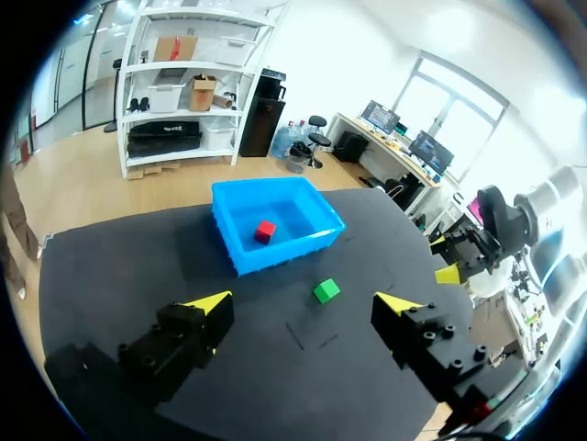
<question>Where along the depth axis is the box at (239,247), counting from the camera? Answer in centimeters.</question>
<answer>About 25.8cm.</answer>
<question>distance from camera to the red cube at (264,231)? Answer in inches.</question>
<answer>It's 13.6in away.</answer>
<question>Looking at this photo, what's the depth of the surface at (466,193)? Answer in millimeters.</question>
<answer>The depth is 2154mm.</answer>
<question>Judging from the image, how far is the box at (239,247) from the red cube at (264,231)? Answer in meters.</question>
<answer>About 0.092m, straight-line.</answer>
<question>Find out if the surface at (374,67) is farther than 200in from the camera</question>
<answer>no</answer>
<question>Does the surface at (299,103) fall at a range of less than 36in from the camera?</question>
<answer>no</answer>
